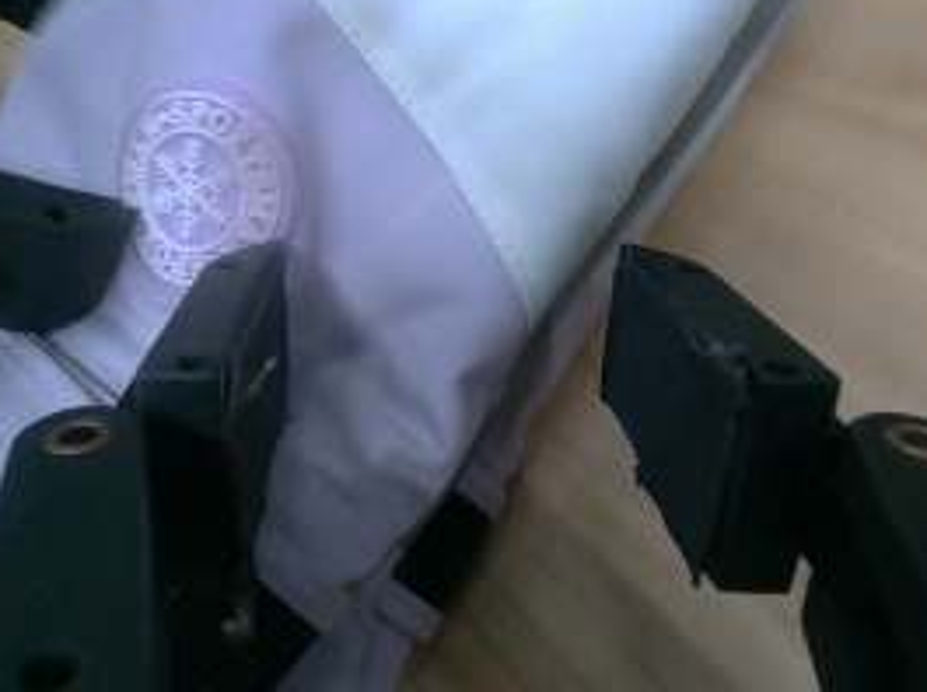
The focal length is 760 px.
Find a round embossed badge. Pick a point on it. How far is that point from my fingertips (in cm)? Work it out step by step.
Where the fingertips would meet: at (433, 316), depth: about 11.2 cm
Round embossed badge: at (208, 166), depth: about 9.4 cm
Forward = object depth - fingertip depth = 9.4 - 11.2 = -1.8 cm
Right of the fingertips: about -2.9 cm
Down from the fingertips: about -2.0 cm
Straight-line distance = sqrt(forward^2 + right^2 + down^2) = sqrt((-1.8)^2 + (-2.9)^2 + (-2.0)^2) = 4.0 cm
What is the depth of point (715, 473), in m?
0.07
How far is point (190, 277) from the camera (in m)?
0.10
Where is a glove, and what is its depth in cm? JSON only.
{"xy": [393, 57], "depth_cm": 9.5}
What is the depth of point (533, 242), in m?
0.09
